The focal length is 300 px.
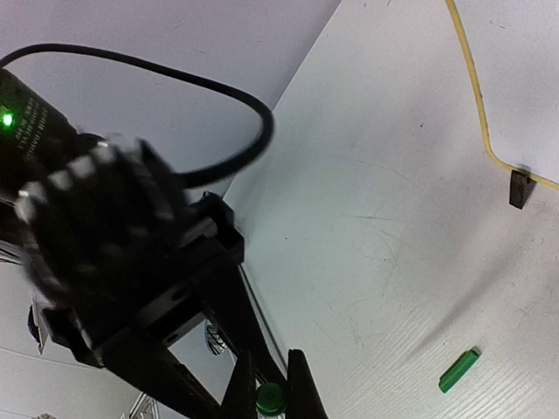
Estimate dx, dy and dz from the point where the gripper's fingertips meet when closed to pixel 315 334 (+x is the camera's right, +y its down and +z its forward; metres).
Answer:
(0.049, 0.098, 0.243)

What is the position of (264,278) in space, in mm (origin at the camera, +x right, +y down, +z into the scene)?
(-13, 104, 454)

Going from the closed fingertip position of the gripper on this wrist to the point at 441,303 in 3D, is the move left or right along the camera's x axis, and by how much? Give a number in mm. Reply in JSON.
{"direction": "right", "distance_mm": 146}

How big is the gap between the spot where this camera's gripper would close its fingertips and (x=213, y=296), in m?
0.038

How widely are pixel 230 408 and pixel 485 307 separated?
22.7 centimetres

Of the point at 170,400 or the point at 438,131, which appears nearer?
the point at 170,400

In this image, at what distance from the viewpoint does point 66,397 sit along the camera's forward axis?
1.380 meters

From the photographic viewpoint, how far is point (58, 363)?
125.2 centimetres

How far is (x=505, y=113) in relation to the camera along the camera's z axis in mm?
154

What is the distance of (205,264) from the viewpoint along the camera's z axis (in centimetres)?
12.0

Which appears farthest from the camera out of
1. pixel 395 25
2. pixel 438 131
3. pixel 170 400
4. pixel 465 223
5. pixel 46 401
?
pixel 46 401

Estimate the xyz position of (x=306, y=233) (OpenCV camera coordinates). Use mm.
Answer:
(45, 31, 407)

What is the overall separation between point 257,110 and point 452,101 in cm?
40.6

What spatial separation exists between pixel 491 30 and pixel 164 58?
519 millimetres

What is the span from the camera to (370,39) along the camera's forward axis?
40.2 centimetres

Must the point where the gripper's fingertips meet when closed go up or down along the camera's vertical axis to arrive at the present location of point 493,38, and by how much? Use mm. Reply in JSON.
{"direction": "up", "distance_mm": 149}

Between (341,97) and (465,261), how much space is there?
0.305 m

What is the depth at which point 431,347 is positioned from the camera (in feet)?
0.726

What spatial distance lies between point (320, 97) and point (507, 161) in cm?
34.3

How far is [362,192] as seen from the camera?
0.345 m

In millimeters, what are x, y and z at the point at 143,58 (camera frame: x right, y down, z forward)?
(-237, -279, 469)

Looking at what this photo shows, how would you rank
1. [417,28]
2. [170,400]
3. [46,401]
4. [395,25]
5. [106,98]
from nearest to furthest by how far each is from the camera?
[170,400], [417,28], [395,25], [106,98], [46,401]

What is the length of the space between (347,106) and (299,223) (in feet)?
0.607

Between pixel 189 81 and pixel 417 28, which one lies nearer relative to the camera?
pixel 417 28

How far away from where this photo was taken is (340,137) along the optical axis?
1.327ft

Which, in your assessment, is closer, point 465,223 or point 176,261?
point 176,261

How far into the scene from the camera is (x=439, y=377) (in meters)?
0.201
